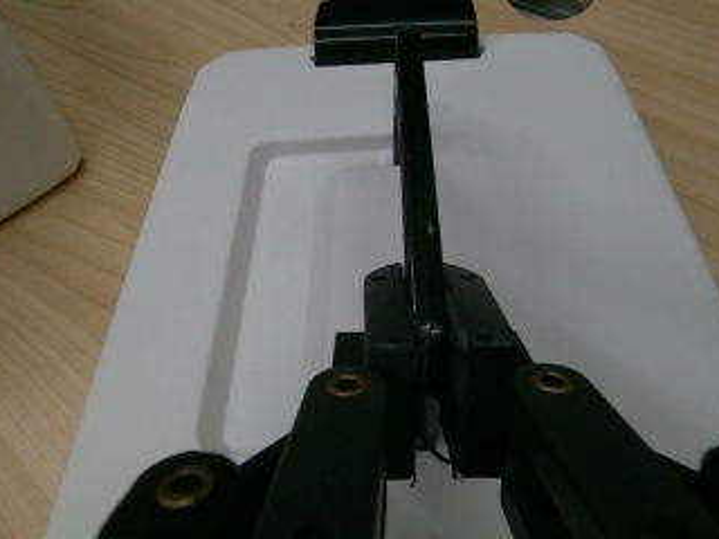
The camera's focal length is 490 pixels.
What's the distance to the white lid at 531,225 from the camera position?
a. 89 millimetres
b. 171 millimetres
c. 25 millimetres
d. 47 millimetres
b. 171 millimetres
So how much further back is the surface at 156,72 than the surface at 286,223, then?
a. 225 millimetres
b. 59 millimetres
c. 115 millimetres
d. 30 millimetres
c. 115 millimetres
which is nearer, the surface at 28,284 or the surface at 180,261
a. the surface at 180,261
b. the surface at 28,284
a. the surface at 180,261
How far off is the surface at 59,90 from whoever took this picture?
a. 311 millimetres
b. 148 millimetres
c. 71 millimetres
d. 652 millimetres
a. 311 millimetres
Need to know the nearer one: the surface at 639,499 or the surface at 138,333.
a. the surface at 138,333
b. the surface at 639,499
b. the surface at 639,499
